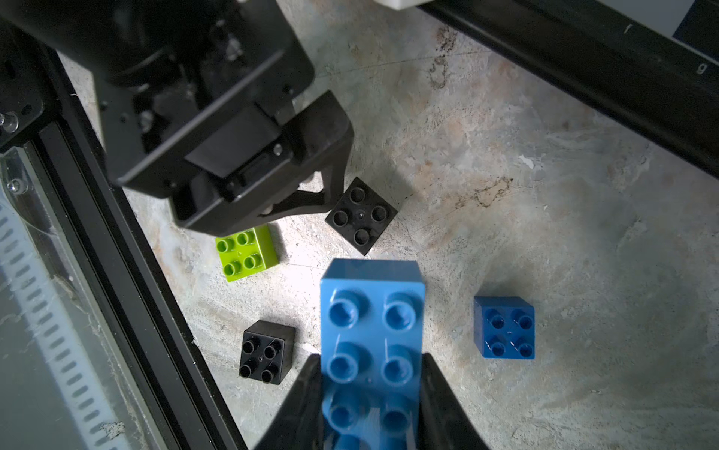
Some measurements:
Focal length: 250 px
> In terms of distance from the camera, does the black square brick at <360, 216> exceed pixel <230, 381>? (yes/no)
No
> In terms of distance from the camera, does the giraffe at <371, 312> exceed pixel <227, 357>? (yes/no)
No
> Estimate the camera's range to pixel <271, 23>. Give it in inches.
2.7 inches
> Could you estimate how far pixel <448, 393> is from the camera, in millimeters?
64 millimeters
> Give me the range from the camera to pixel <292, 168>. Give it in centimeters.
9.2 centimeters
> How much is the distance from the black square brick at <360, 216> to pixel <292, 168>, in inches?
3.4 inches
